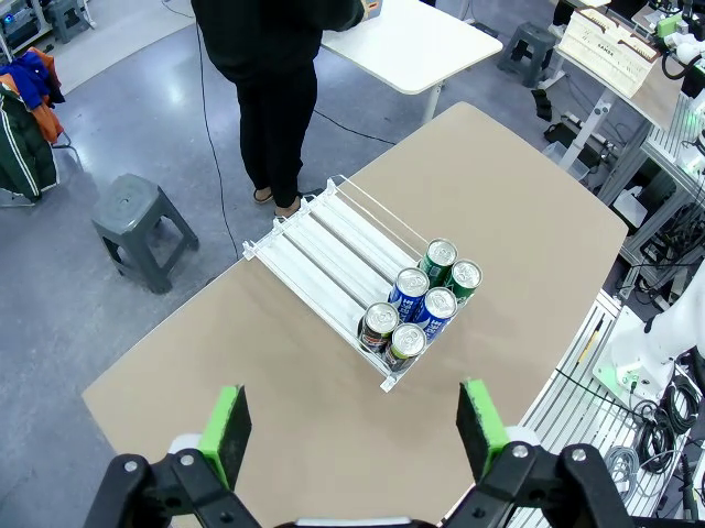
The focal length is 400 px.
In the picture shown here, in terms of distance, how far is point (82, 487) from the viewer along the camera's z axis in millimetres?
1179

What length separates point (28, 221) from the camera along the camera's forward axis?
1.743 meters

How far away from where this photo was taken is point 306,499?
562 mm

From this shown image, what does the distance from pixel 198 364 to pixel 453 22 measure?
1465 millimetres

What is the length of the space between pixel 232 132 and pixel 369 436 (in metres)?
2.002

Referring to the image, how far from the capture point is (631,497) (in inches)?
26.40

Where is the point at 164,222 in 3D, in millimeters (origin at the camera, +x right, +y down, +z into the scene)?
(-934, -215, 1797)

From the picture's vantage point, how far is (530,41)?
239.4 centimetres

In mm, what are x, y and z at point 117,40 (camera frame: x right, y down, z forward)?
(-2097, -2004, 2654)

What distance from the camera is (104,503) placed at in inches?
2.94

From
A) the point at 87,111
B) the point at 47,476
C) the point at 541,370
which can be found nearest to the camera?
the point at 541,370

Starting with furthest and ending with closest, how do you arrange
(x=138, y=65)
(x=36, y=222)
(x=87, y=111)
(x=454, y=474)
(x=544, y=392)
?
(x=138, y=65), (x=87, y=111), (x=36, y=222), (x=544, y=392), (x=454, y=474)

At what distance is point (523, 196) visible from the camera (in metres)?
0.892

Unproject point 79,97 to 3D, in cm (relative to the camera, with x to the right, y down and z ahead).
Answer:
(-205.5, -126.7, 227.2)

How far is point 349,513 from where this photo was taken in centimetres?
55.7

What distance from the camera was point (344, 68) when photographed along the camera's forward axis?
2.498 m

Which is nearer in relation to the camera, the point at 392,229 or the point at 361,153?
the point at 392,229

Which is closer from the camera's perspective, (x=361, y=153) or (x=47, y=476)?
(x=47, y=476)

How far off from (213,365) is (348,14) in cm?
97.7

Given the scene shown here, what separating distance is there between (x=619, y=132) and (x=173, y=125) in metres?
3.263

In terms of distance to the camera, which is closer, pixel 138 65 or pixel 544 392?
pixel 544 392

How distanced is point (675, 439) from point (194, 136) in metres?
2.570

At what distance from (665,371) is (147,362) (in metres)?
1.159
